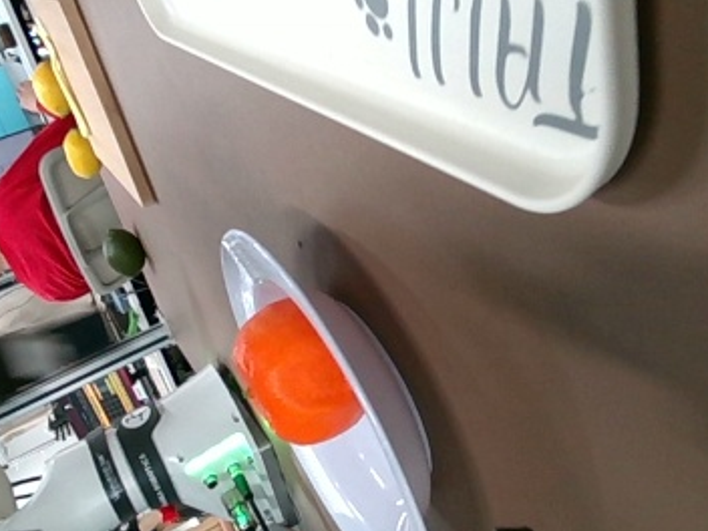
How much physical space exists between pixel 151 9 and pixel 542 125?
12.88 inches

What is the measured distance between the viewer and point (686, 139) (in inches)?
6.01

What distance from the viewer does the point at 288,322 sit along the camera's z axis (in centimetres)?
36.1

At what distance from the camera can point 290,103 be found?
1.130 feet

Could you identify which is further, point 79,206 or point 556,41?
point 79,206

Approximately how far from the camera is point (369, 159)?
0.295 metres

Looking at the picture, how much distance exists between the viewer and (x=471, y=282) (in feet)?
0.860

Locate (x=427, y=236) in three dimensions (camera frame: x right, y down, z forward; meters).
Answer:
(0.026, -0.010, 0.277)

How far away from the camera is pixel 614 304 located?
0.196 meters

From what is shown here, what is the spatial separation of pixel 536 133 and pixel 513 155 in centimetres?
1.0

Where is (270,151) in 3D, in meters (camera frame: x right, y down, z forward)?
(-0.044, -0.059, 0.404)

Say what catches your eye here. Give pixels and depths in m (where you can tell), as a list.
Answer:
- orange (296, 369): 0.352 m
- plate (391, 515)

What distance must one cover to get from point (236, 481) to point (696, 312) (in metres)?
0.795

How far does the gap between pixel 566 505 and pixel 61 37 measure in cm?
82.8

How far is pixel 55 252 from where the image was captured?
2.046 m

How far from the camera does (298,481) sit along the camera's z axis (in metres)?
0.826

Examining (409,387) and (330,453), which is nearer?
(409,387)

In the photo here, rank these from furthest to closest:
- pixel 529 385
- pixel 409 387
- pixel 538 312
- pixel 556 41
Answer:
pixel 409 387 > pixel 529 385 > pixel 538 312 > pixel 556 41
